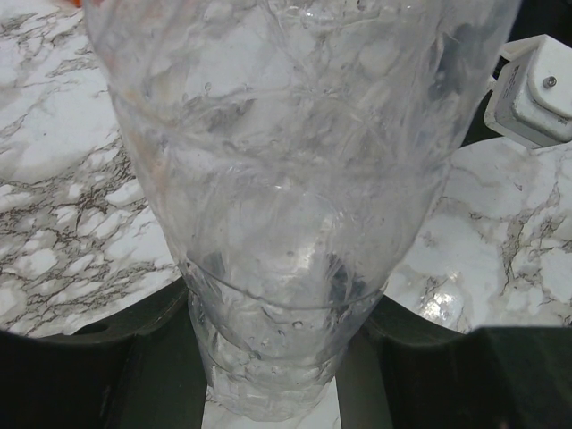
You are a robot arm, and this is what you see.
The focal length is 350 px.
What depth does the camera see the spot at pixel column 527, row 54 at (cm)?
18.4 centimeters.
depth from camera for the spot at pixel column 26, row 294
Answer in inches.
11.0 inches.
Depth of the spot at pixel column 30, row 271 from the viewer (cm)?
28.6 centimeters.
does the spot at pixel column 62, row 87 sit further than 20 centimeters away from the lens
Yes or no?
Yes.
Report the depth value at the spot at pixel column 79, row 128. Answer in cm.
34.6 centimeters.
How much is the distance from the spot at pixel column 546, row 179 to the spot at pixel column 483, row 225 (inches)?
4.2 inches.
